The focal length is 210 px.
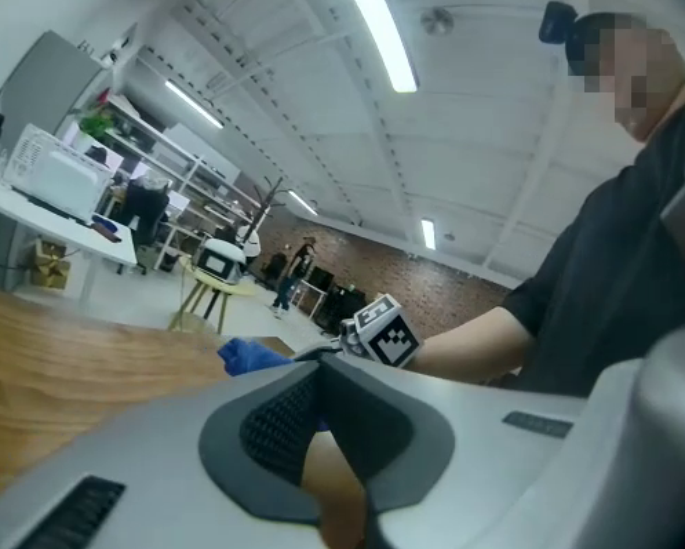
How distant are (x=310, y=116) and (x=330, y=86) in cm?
68.4

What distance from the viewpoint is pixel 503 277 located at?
12.687 feet

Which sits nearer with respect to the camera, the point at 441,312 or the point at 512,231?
the point at 512,231

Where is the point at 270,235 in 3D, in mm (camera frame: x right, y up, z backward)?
(-2142, 1173, -5912)

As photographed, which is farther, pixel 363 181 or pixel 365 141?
pixel 363 181

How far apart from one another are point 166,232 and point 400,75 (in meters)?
3.71

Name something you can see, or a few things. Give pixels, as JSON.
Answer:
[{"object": "table", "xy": [2, 363]}]

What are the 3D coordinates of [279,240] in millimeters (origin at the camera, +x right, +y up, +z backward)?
(-1819, 968, -5737)

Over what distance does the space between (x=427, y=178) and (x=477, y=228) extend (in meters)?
1.36

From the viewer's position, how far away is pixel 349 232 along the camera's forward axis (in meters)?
5.19

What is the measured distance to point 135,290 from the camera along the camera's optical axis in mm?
1590

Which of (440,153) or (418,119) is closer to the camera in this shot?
(418,119)

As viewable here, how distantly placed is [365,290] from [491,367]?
4506mm

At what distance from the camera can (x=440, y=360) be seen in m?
0.25

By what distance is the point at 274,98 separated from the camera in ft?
7.16

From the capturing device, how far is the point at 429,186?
285.9 centimetres

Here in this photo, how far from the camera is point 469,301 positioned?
4.01 m

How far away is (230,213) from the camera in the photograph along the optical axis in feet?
13.17
